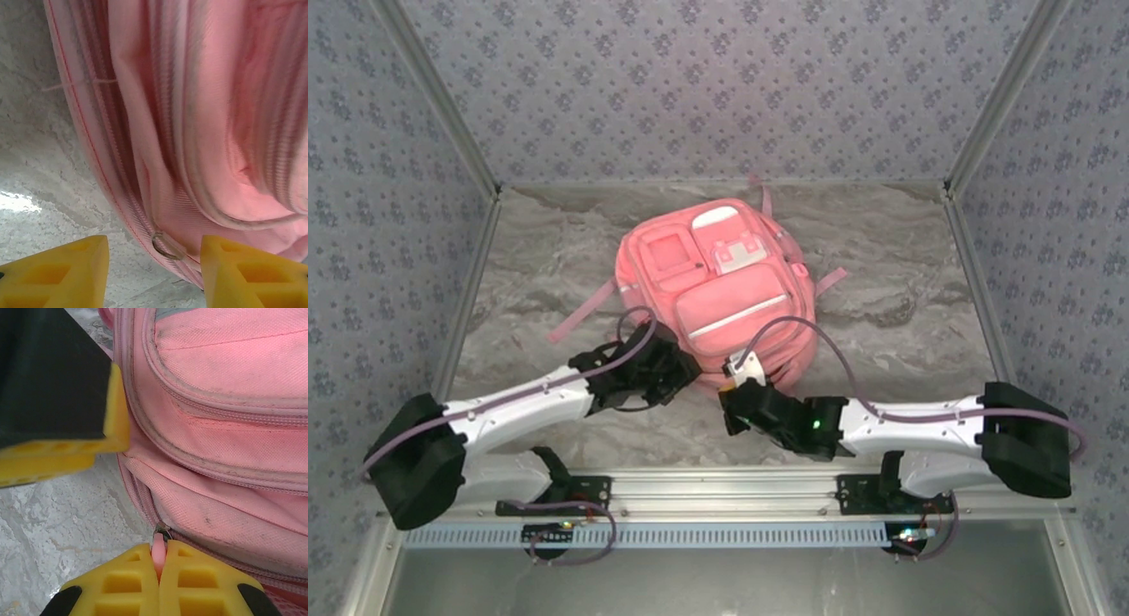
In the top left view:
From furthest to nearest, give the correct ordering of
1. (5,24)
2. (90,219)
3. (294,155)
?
(90,219)
(5,24)
(294,155)

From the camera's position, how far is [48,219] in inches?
5.43

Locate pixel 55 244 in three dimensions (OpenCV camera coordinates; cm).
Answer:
(-5.7, 5.3, 14.6)

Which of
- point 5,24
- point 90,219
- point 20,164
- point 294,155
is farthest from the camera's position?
point 90,219

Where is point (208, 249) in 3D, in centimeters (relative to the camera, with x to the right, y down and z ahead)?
(1.8, 3.1, 8.2)

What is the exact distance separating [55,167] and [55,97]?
0.037 metres

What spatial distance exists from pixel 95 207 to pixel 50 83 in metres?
0.077

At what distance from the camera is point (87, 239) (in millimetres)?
85

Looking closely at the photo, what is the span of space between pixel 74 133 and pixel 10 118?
0.031 meters

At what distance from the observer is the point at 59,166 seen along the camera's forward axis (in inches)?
5.21

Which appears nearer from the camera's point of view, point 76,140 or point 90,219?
point 76,140

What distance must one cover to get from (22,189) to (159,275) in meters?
0.145

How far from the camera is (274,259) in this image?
0.071 m

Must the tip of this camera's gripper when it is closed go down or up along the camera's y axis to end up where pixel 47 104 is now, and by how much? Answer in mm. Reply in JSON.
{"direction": "up", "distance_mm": 59}

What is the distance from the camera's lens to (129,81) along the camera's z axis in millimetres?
80

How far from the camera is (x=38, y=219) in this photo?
135mm

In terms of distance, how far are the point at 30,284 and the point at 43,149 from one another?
7.7 cm

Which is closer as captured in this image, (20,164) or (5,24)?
(5,24)

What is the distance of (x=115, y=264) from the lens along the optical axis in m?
0.180

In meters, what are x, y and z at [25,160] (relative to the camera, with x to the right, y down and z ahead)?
(-0.062, 0.003, 0.121)

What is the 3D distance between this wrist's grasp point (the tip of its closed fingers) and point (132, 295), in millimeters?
137

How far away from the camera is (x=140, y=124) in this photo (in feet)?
0.282

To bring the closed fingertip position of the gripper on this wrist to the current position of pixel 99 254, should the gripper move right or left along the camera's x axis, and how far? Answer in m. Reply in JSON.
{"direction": "left", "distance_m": 0.018}

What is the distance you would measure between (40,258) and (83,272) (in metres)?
0.016

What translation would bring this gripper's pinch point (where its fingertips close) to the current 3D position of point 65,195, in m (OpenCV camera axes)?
(-0.050, -0.012, 0.047)

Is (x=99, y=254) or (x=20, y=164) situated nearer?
(x=99, y=254)

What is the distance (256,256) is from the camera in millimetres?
72
